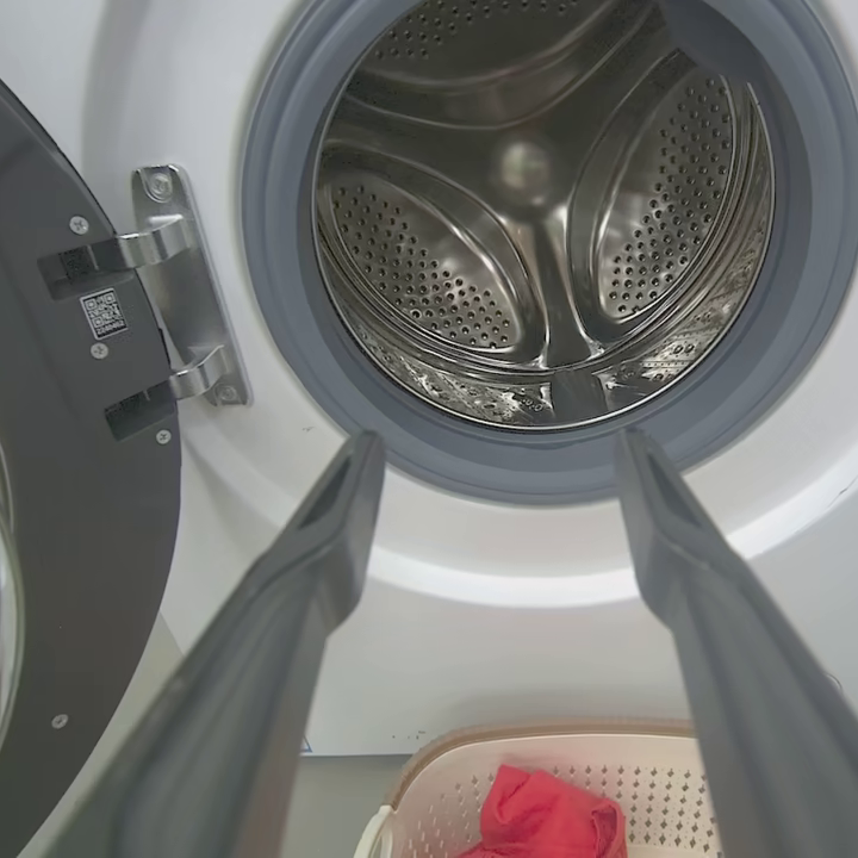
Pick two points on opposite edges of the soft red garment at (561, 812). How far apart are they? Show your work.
Physical size: about 10.1 cm
Edges: (482, 812), (621, 812)
Apparent size = 621 - 482 = 139 px
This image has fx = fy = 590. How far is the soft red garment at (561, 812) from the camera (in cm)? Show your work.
Depth = focal length * physical size / apparent size = 590 * 10.1 / 139 = 42.9 cm
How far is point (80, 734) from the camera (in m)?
0.307
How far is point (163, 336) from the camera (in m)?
0.309
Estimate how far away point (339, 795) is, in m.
0.552
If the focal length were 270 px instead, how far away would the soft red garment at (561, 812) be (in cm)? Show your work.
Depth = focal length * physical size / apparent size = 270 * 10.1 / 139 = 19.6 cm
